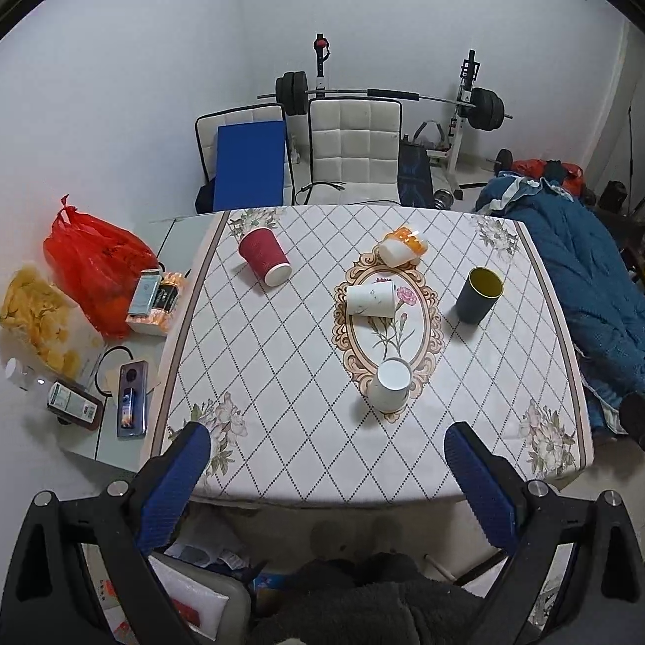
To get the barbell rack at [388, 94] over to the bottle, would it have to move closer to the camera or farther from the camera?
A) farther
B) closer
Answer: B
From the viewpoint of the camera, is the red bag at [90, 267] to the right or left of the orange-and-white cup at [402, 245]?
A) right
B) left
Answer: B
Where the red cup at [265, 255] is the reference, is the white paper cup at [390, 384] right or left of it in the photo?
A) right
B) left
Answer: A
compared to the barbell rack at [388, 94], is the red bag at [90, 267] farther from or closer to the camera?
A) closer
B) farther
Answer: A
Which horizontal direction in the frame leads the bottle to the red cup at [265, 255]?
A) left
B) right
Answer: B
Looking from the barbell rack at [388, 94] in the image, is the phone up or down?
A) up
B) down
Answer: B
